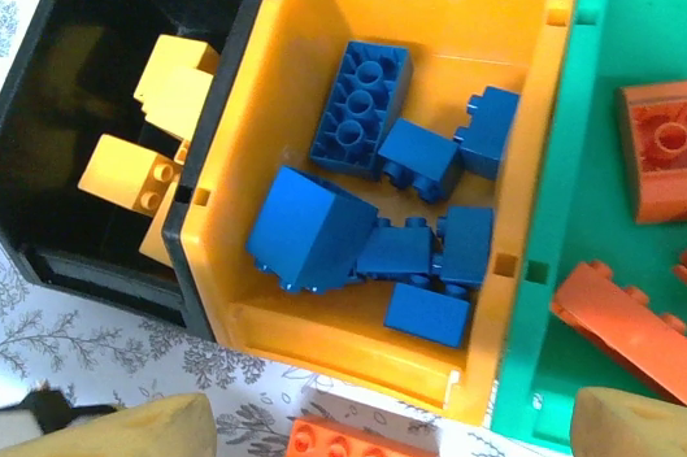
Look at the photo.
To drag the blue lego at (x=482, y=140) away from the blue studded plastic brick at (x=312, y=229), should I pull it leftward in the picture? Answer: no
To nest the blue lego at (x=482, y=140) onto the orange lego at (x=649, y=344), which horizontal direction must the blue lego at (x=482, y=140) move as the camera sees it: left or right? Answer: right
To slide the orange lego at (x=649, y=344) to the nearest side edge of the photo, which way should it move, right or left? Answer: right
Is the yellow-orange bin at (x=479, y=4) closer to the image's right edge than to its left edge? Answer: yes
